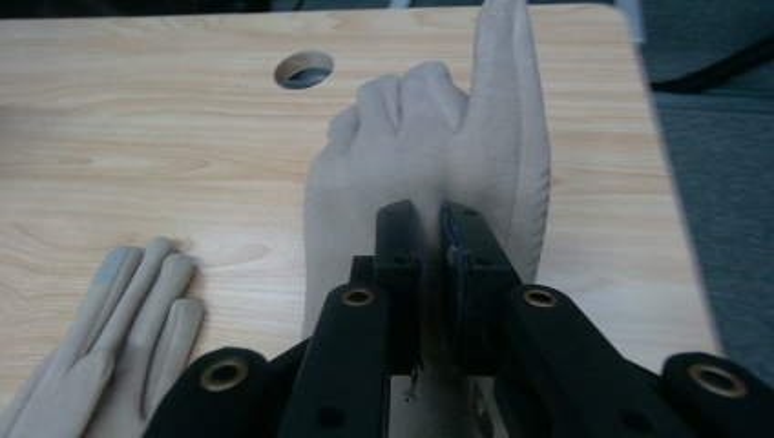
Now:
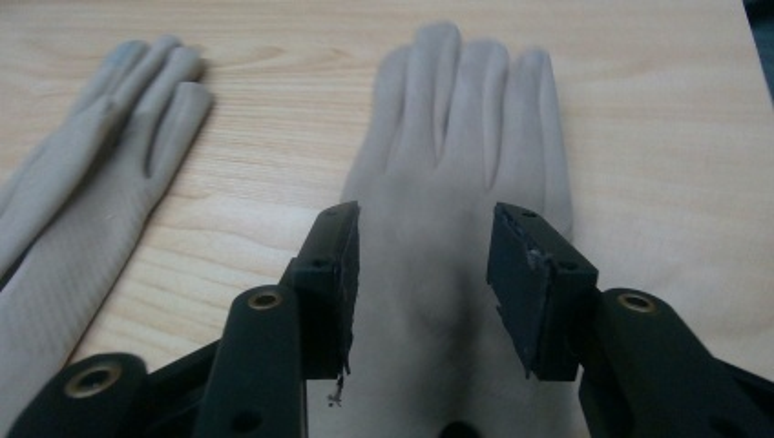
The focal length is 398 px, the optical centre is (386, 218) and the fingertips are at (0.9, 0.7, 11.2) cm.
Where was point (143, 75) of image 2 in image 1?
[136, 297]
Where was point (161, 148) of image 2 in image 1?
[156, 381]
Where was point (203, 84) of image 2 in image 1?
[195, 294]
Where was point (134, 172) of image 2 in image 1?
[130, 418]
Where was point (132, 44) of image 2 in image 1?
[125, 252]
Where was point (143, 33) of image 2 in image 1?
[135, 221]
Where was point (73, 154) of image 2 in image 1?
[73, 422]
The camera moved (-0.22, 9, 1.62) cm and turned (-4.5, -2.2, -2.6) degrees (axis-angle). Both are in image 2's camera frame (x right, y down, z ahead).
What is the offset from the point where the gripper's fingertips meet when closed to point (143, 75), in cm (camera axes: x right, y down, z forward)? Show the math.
Match in image 1: (136, 297)
Lens distortion: small
Corrected for the turn = (136, 297) rotated by (4.5, 2.2, 2.6) degrees = (157, 253)
Shift in y = 253 - 75 = 178 px
Pixels from centre = 253 - 218 = 35 px
Depth = (focal length * move down - pixels from centre * move ahead) / shift = (398 * 9 - 35 * 1.62) / 178 = (3582 - 56.7) / 178 = 3525.3 / 178 = 19.8 cm
Right of the camera = (x - centre x) * depth / focal length = (143 - 386) * 19.8 / 398 = -12.1 cm
Down from the camera = (y - centre y) * depth / focal length = (75 - 218) * 19.8 / 398 = -7.1 cm
From the fingertips = (right, down, depth) - fingertips = (-12.1, -7.1, 19.8) - (0.9, 0.7, 11.2) = (-13.0, -7.8, 8.6) cm
Would the fingertips close on that exact spot? no
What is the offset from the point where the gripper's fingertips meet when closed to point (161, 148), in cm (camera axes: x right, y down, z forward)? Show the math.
Match in image 1: (156, 381)
Lens distortion: small
Corrected for the turn = (156, 381) rotated by (4.5, 2.2, 2.6) degrees = (176, 333)
Shift in y = 333 - 148 = 185 px
Pixels from centre = 333 - 218 = 115 px
Depth = (focal length * move down - pixels from centre * move ahead) / shift = (398 * 9 - 115 * 1.62) / 185 = (3582 - 186.3) / 185 = 3395.7 / 185 = 18.4 cm
Right of the camera = (x - centre x) * depth / focal length = (161 - 386) * 18.4 / 398 = -10.4 cm
Down from the camera = (y - centre y) * depth / focal length = (148 - 218) * 18.4 / 398 = -3.2 cm
From the fingertips = (right, down, depth) - fingertips = (-10.4, -3.2, 18.4) - (0.9, 0.7, 11.2) = (-11.3, -3.9, 7.2) cm
Would the fingertips close on that exact spot? no
